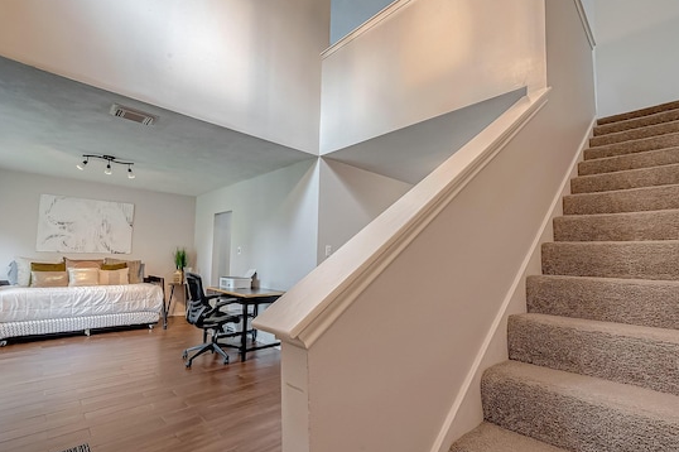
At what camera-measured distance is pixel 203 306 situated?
11.8ft

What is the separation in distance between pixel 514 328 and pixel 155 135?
3.59m

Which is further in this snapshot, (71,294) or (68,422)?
(71,294)

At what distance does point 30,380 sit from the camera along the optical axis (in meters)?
3.01

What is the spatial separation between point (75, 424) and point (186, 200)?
492cm

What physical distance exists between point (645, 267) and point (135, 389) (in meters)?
3.58

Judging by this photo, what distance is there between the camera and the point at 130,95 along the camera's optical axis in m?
2.69

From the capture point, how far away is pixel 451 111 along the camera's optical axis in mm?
2640

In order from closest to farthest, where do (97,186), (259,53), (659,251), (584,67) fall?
(659,251) → (584,67) → (259,53) → (97,186)

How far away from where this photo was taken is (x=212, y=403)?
2481 millimetres

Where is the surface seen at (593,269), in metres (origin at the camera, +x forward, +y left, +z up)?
(1.52, -1.26, -0.22)

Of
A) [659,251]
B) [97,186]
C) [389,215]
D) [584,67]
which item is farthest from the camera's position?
[97,186]

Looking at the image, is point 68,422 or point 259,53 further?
point 259,53

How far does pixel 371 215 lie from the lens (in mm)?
4444

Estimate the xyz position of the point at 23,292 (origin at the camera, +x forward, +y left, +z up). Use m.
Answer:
(4.37, 4.00, -0.86)

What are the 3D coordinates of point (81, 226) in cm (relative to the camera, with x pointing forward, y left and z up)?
(560, 418, -3)

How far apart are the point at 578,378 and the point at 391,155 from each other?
301cm

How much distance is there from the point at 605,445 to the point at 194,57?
3.64 m

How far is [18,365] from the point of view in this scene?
3406mm

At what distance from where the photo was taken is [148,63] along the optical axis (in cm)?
279

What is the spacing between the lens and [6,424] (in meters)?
2.23

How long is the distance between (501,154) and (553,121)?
3.23ft

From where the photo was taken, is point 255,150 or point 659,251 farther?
point 255,150
